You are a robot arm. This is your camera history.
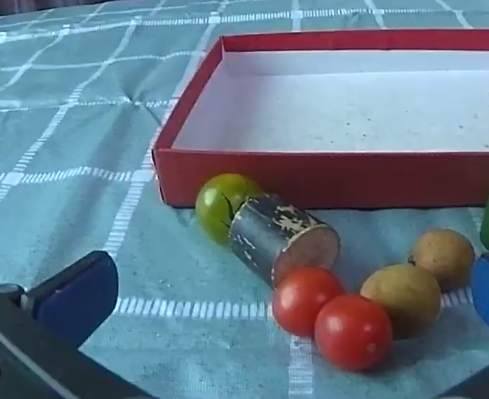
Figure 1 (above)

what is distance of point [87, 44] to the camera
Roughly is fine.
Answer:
Around 21 inches.
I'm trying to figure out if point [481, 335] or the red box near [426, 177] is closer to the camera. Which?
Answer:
Point [481, 335].
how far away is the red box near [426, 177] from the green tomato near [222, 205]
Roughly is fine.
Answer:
Around 4 inches.
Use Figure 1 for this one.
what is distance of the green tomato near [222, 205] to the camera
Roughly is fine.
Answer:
Around 9 inches.
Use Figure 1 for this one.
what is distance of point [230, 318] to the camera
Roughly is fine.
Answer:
Around 8 inches.
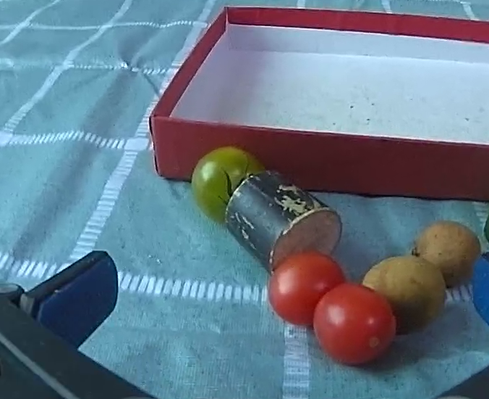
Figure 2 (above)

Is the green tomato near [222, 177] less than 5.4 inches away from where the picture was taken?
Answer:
No.
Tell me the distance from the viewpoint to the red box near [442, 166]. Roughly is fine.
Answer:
Around 9 inches.
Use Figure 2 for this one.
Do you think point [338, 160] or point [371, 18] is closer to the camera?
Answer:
Point [338, 160].
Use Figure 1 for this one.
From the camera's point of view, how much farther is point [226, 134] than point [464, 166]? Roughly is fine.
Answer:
Around 4 inches.
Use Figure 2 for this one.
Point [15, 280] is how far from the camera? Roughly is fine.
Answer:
Around 8 inches.
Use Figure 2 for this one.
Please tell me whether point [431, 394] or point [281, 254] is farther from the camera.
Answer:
Point [281, 254].
